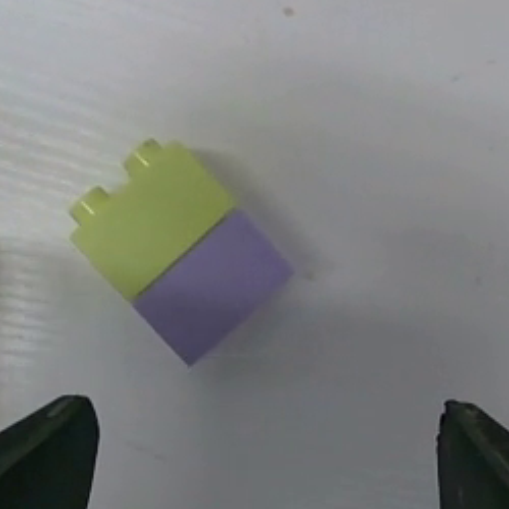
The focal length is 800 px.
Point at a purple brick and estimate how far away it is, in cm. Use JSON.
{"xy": [210, 292], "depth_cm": 18.3}
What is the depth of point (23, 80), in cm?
19.3
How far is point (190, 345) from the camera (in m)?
0.185
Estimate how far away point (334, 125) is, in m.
0.205
